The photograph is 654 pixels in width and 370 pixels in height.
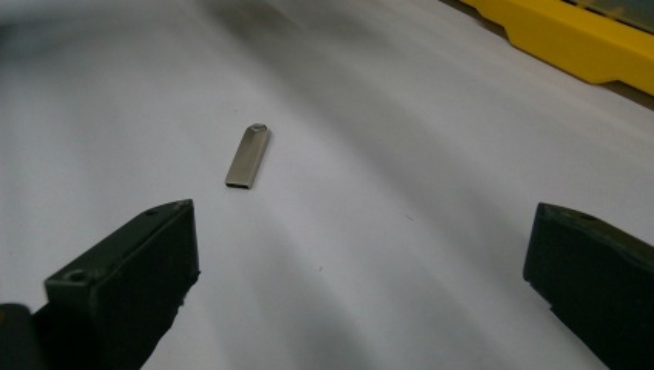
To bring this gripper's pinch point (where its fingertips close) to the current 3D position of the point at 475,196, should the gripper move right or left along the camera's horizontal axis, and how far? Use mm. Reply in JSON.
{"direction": "right", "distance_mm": 56}

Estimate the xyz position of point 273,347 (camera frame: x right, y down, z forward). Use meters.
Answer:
(-0.019, 0.059, 0.120)

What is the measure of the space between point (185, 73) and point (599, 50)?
9.13 inches

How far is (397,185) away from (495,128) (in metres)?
0.06

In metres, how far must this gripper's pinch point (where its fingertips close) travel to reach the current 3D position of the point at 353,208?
0.04

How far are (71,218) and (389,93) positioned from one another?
0.576 ft

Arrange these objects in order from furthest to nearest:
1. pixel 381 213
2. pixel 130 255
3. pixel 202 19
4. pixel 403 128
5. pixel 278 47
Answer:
pixel 202 19 → pixel 278 47 → pixel 403 128 → pixel 381 213 → pixel 130 255

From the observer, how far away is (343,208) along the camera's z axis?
0.15 m

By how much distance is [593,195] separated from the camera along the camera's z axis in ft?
0.46

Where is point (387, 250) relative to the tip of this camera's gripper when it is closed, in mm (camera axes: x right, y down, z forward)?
(16, 20, 23)

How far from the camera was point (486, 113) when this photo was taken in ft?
0.56

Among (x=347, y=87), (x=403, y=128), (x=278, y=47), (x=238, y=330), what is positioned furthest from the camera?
(x=278, y=47)

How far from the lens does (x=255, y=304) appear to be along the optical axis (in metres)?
0.13

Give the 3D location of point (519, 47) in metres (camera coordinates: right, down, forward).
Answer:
(0.112, -0.080, 0.193)

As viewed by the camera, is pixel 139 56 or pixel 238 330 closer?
pixel 238 330

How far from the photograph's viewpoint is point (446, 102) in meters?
0.18

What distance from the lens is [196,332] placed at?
0.414ft

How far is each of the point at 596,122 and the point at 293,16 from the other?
0.20 m

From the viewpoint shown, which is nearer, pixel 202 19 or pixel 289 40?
pixel 289 40

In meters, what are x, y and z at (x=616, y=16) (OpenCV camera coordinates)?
(0.140, -0.082, 0.162)

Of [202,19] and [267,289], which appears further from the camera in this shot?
[202,19]

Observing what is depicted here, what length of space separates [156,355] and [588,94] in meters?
0.23

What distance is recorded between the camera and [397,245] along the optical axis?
5.37 inches

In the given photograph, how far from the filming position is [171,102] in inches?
8.05

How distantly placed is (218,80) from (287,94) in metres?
0.05

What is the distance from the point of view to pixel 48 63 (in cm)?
24.5

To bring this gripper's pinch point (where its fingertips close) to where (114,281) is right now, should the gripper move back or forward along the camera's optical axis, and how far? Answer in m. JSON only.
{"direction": "back", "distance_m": 0.054}
